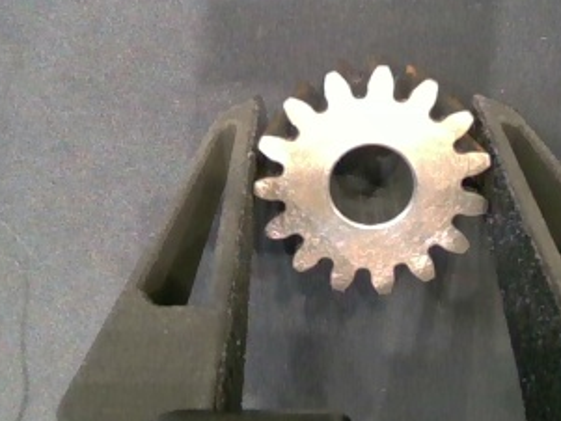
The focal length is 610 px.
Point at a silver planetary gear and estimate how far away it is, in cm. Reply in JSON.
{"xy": [375, 127], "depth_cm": 11.2}
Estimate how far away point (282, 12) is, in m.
0.12
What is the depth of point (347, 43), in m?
0.12
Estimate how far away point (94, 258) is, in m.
0.14
